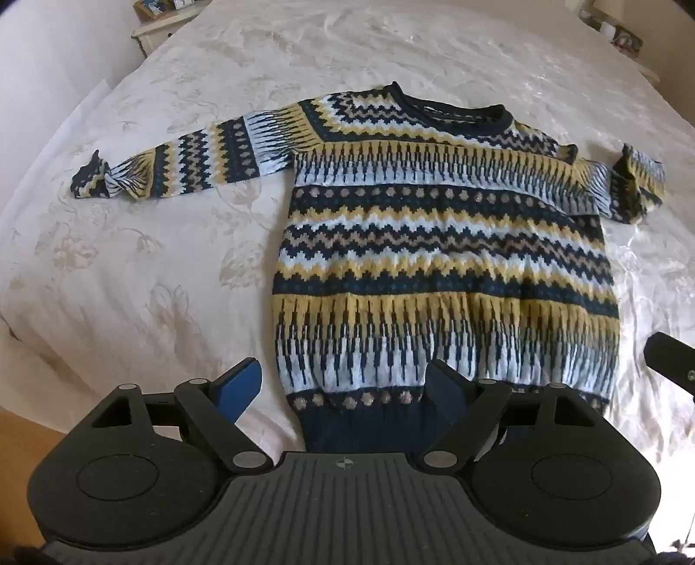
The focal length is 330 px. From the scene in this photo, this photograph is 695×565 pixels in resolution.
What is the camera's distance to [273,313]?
279 mm

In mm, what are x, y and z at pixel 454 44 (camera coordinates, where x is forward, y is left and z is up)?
(518, -235, 521)

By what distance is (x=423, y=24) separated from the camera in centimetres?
55.5

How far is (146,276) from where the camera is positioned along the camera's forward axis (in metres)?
0.307

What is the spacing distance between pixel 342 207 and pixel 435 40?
52.5 centimetres

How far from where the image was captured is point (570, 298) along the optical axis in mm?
268

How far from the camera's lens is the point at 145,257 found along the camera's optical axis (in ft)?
1.040

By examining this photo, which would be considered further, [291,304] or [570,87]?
[570,87]

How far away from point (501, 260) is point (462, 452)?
268mm

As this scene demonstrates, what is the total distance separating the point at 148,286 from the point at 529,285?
1.286 feet

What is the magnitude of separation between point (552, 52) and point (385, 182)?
730 millimetres

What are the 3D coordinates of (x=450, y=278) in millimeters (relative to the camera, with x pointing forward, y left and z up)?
(289, -98, 9)

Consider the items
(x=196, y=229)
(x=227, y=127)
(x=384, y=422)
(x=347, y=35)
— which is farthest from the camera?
(x=347, y=35)

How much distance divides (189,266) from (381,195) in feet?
0.718

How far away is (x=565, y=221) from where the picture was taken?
0.312 metres

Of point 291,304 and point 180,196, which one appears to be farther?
point 180,196

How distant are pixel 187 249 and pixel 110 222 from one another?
0.468 ft

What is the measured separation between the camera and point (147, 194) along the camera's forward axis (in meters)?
0.341

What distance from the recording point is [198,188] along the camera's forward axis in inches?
14.03

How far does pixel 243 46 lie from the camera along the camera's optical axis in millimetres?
514

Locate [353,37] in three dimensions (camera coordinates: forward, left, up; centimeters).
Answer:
(51.8, -1.8, 51.6)

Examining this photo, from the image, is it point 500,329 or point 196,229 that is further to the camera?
point 196,229

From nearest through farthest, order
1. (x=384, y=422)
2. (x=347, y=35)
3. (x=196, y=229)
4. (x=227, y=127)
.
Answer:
1. (x=384, y=422)
2. (x=196, y=229)
3. (x=227, y=127)
4. (x=347, y=35)
